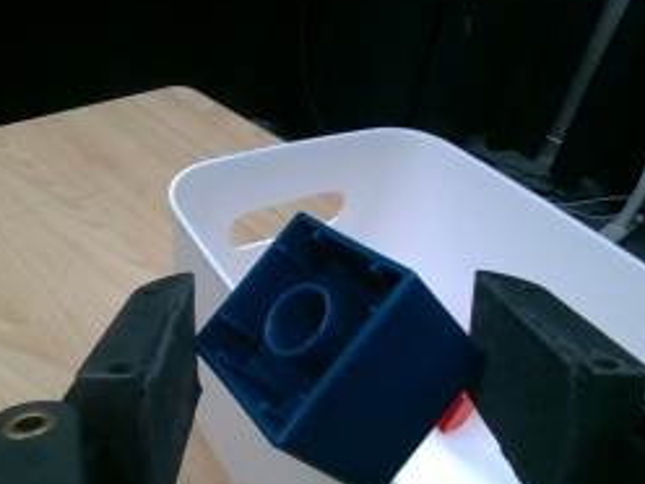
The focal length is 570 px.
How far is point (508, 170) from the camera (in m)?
2.04
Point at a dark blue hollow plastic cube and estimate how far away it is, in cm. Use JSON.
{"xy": [391, 370], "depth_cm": 8.5}
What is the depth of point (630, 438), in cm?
6.8
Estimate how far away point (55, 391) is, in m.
0.34
